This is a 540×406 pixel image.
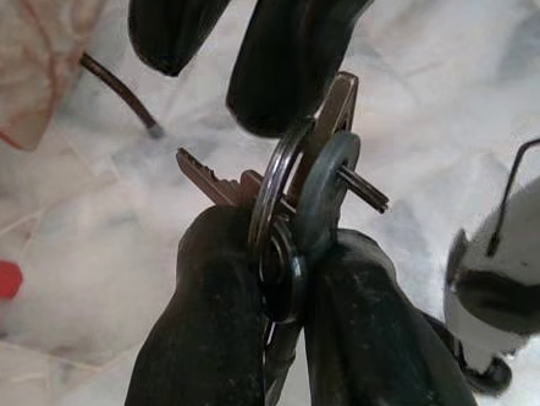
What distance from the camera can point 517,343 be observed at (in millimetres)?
441

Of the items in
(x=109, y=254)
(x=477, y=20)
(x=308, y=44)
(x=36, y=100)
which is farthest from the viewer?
(x=477, y=20)

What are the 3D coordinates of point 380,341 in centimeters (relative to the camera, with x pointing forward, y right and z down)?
(6.3, 1.4, 1.7)

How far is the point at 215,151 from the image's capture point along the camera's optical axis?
915 mm

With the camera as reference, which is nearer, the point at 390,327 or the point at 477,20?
the point at 390,327

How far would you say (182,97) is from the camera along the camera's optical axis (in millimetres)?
959

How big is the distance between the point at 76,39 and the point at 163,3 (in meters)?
0.69

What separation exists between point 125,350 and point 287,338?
78.3cm

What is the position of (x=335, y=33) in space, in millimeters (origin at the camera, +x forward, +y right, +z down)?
(85, 11, -28)

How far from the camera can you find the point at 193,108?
37.42 inches

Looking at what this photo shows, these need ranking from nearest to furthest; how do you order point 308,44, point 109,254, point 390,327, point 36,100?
point 390,327, point 308,44, point 36,100, point 109,254

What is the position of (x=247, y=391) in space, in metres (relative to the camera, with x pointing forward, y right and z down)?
(0.057, -0.003, 0.022)

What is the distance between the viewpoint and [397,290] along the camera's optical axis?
0.07m

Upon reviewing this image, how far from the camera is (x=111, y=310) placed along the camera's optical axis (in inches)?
32.42

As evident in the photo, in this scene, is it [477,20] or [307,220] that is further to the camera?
[477,20]

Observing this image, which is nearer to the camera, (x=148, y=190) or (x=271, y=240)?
(x=271, y=240)

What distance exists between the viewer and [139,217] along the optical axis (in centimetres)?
87.8

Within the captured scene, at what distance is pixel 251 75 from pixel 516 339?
41.9cm

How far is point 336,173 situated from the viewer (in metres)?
0.08

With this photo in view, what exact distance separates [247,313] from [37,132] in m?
0.68

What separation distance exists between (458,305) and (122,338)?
571 mm

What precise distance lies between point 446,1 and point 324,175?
106.7cm

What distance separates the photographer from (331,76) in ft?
0.29
